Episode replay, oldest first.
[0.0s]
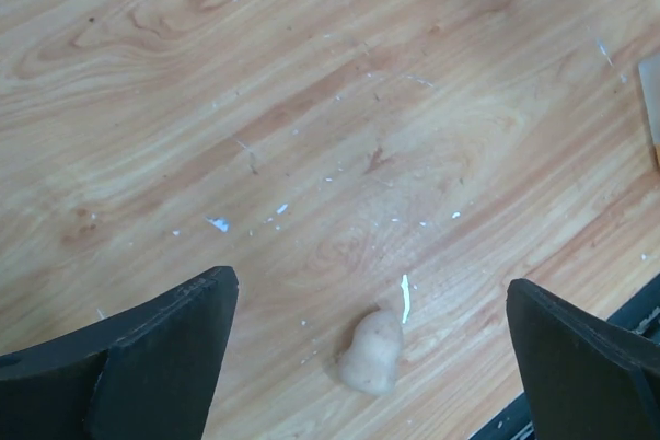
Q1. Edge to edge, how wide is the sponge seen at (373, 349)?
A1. 3.2 cm

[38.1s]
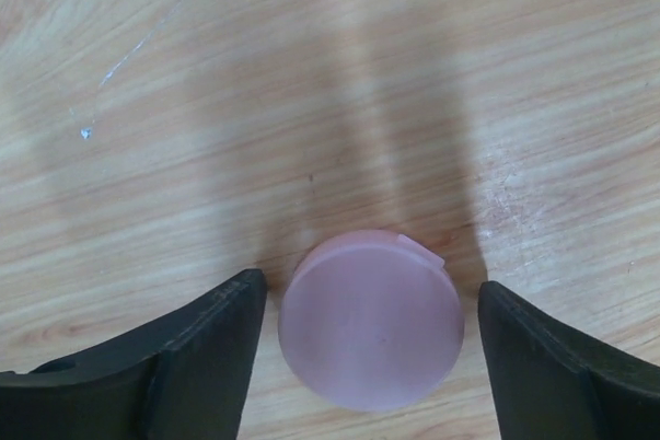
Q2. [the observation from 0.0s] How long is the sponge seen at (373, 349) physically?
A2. 5.3 cm

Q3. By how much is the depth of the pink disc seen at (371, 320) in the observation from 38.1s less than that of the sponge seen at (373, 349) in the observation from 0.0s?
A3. 15.8 cm

